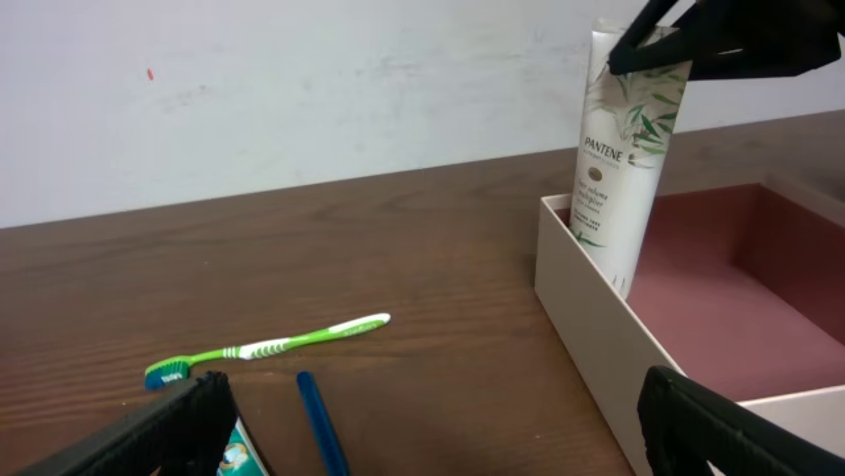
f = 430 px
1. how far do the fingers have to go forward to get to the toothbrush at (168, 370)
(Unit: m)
0.168 m.
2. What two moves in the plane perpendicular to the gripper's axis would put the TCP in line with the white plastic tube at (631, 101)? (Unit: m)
Right: 0.113 m / up: 0.037 m.
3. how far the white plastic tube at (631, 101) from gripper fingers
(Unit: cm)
21.1 cm.
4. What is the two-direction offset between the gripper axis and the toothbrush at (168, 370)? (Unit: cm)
Left: 19.0 cm / down: 15.3 cm.
